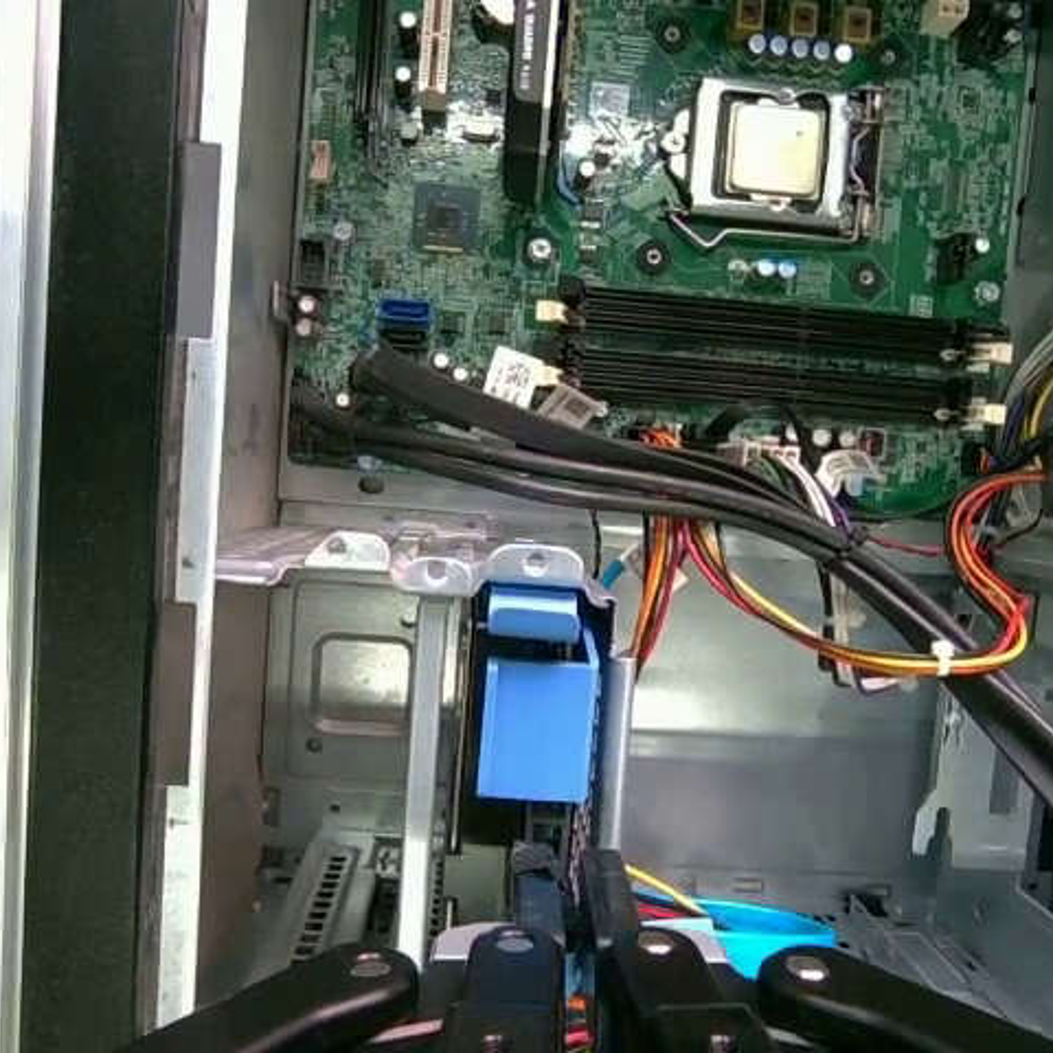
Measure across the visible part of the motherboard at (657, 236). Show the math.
Real span ≈ 24.5 cm
Edge pixels: (300, 214), (1004, 259)
Apparent span = sqrt((1004 - 300)^2 + (259 - 214)^2) = 705 px
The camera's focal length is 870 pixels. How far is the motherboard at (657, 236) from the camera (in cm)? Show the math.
Depth = focal length * real span / apparent span = 870 * 24.5 / 705 = 30.2 cm
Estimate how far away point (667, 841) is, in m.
0.33
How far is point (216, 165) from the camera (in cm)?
14.2
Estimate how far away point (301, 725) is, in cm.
31.4
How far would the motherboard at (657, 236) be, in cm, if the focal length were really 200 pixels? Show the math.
Depth = focal length * real span / apparent span = 200 * 24.5 / 705 = 7.0 cm
